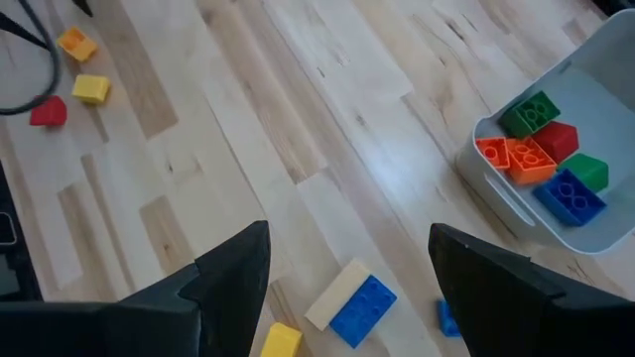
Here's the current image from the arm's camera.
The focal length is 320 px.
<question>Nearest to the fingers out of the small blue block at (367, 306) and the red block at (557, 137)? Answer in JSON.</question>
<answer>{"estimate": "small blue block"}</answer>
